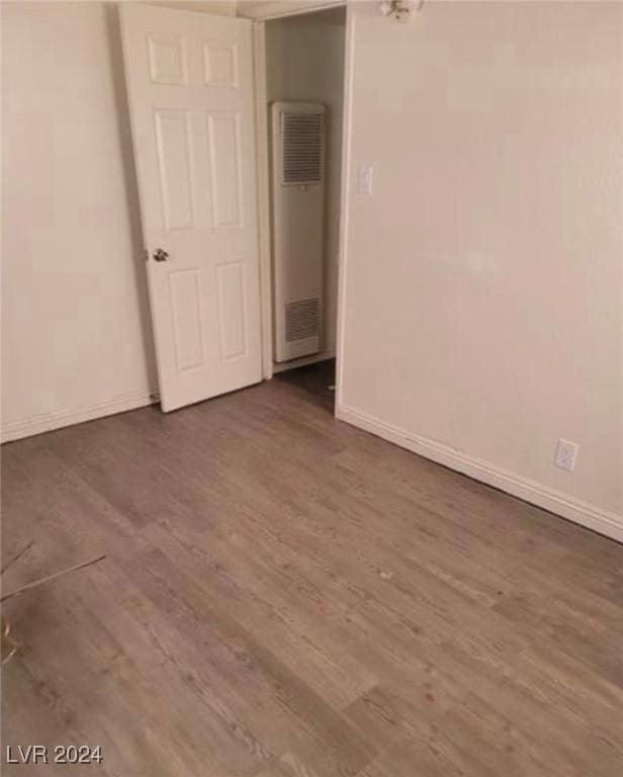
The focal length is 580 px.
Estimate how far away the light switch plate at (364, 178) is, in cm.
280.7
